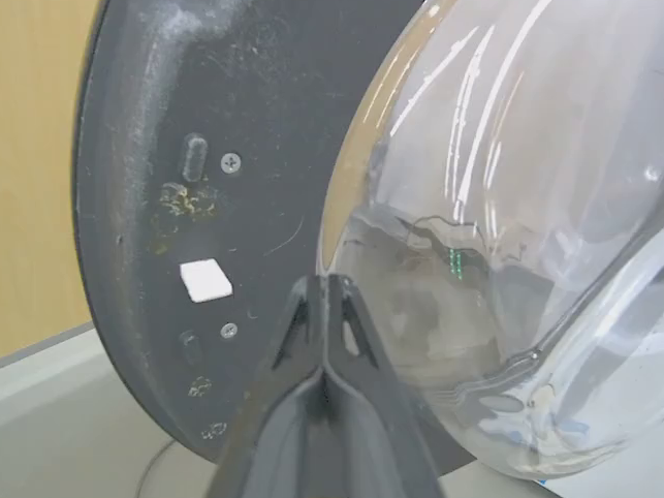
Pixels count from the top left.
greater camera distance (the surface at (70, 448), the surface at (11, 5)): the surface at (70, 448)
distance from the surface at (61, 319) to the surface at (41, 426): 17.1 cm
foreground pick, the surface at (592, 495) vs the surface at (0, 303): the surface at (592, 495)
